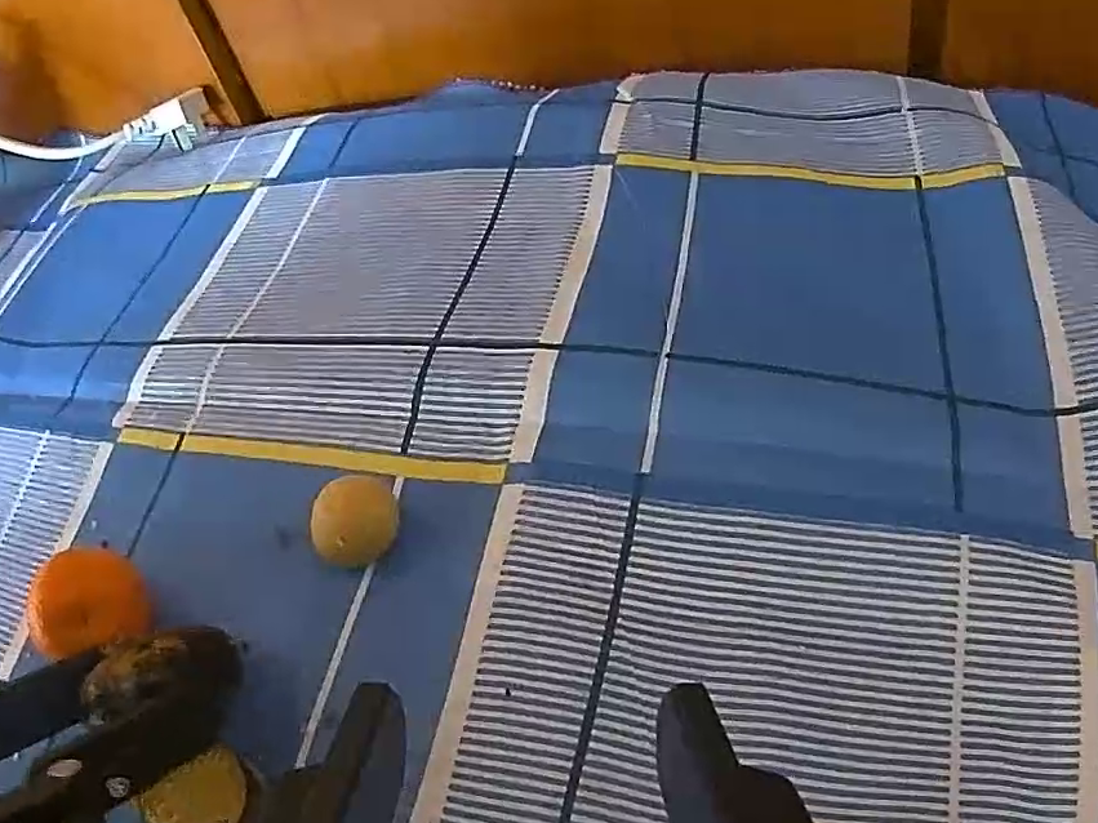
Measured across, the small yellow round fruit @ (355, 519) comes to 0.03 meters.
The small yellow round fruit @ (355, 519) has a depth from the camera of 0.23 meters.
